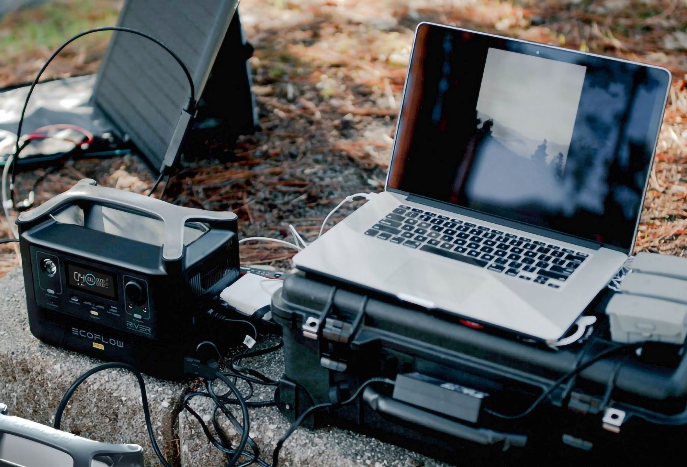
which is nearer, the black cable near x=57, y=51 or the laptop key near x=454, y=255 The laptop key is closest.
how wide would u say the portable power station near x=123, y=274 is roughly 0.26 m
What's the actual width across the laptop near x=505, y=182? Somewhere near 0.35 m.
dist the laptop key near x=454, y=255 to the laptop near x=505, y=182? Close to 0.14 m.
